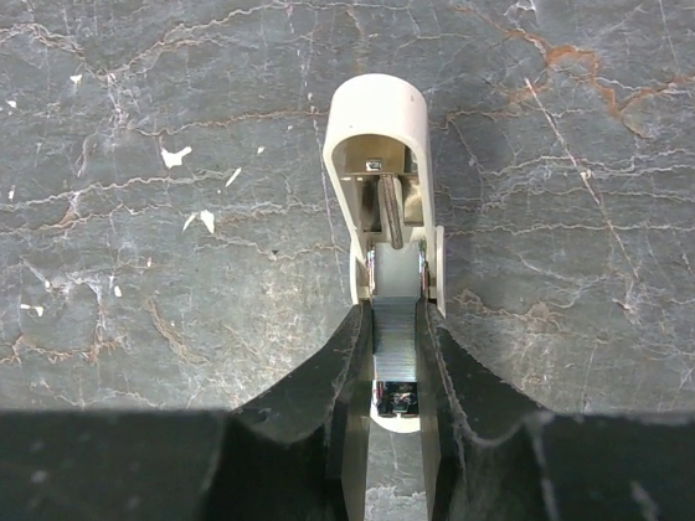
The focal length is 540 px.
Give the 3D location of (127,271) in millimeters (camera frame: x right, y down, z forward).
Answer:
(-77, 4, 197)

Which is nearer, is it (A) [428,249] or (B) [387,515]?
(A) [428,249]

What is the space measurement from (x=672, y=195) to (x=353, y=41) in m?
0.11

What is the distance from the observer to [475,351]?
17.3cm

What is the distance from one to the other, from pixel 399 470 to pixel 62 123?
0.556 feet

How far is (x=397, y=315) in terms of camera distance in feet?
0.51

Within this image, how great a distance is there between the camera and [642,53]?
15.9cm

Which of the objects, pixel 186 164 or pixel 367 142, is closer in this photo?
pixel 367 142

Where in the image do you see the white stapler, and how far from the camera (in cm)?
[377, 129], 11.0 cm

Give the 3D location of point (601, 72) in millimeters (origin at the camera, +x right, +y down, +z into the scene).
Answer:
(81, -60, 162)

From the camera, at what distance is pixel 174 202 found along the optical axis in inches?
7.58

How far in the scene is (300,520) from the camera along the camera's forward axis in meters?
0.06

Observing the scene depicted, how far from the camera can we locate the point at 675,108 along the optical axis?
0.517 feet

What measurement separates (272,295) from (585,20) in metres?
0.14

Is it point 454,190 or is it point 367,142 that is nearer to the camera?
point 367,142

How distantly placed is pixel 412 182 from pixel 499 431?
8.1 centimetres

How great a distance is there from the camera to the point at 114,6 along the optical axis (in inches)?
7.65

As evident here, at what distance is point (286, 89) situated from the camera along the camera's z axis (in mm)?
183
